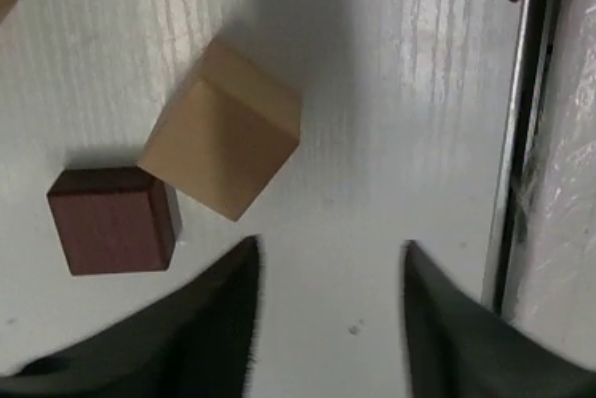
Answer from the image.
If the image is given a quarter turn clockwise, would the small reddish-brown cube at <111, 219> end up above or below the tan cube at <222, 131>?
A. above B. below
A
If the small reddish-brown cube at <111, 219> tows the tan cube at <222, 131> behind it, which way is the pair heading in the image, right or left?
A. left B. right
A
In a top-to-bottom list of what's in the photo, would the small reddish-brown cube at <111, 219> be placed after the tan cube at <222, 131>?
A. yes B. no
A
